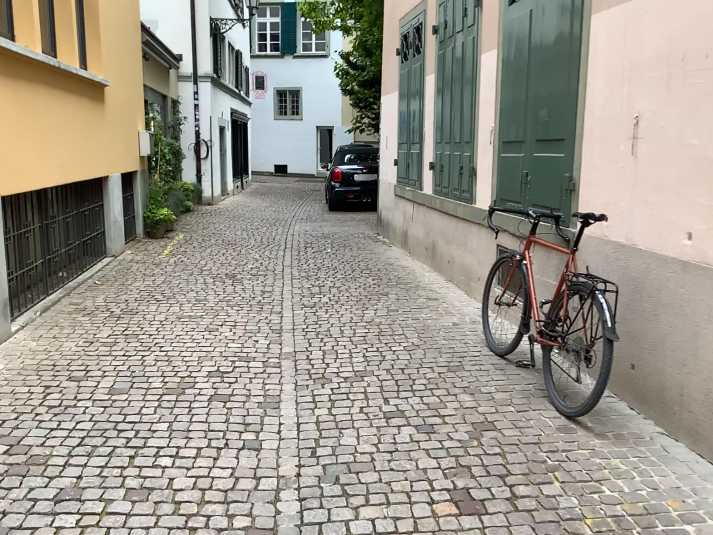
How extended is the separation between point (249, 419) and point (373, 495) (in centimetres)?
102

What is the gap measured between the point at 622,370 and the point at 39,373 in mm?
3474

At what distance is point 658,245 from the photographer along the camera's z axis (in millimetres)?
3545

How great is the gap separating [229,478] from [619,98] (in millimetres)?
2888

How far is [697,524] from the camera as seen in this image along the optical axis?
2.68 m

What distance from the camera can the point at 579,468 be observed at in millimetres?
3140

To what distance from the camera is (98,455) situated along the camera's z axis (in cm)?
321

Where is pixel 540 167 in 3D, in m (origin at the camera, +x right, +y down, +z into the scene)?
(1.29, -0.70, 4.93)

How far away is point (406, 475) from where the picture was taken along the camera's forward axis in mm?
3113

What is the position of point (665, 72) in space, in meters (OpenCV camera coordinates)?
(1.52, -0.96, 3.48)

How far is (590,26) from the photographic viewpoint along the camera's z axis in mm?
4225

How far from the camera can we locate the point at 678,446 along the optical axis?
3363mm

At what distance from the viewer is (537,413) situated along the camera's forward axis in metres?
3.80

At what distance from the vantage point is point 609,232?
404 centimetres

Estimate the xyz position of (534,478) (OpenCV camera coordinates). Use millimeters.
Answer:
(779, 927, 3059)

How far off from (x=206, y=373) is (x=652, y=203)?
278cm

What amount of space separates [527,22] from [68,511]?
4.27 meters

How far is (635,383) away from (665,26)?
184 cm
